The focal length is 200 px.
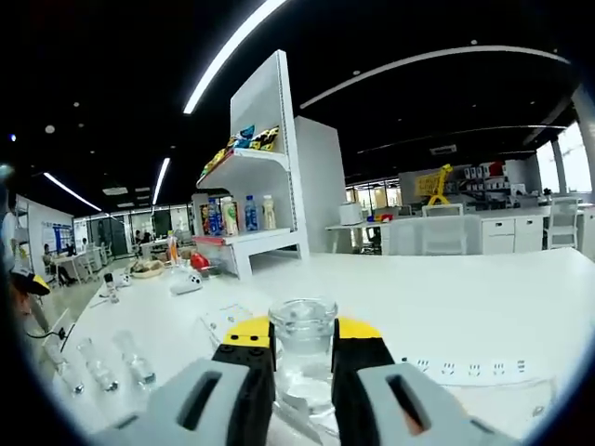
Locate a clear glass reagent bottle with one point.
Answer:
[302, 359]

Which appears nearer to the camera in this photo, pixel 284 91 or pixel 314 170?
pixel 284 91

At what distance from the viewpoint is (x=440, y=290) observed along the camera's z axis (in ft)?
1.302

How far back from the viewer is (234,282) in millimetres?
714

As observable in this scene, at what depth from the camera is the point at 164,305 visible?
1.554 feet

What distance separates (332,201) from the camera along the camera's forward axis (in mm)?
3223

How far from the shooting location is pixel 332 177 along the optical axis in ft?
10.817

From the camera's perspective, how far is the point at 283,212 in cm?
100.2

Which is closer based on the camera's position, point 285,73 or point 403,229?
point 403,229

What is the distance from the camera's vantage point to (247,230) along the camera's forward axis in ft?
3.708

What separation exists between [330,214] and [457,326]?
9.666 feet

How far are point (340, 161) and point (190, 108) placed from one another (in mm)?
2733

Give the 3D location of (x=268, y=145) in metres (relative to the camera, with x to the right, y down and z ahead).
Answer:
(-0.194, -0.410, 0.957)

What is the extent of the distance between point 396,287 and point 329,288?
0.198 meters

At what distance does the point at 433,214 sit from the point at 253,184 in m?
1.681

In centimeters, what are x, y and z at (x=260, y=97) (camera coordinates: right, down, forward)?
(-29.5, -83.8, 107.9)

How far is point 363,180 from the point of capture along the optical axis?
5.278 meters

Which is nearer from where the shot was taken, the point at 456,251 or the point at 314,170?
the point at 456,251
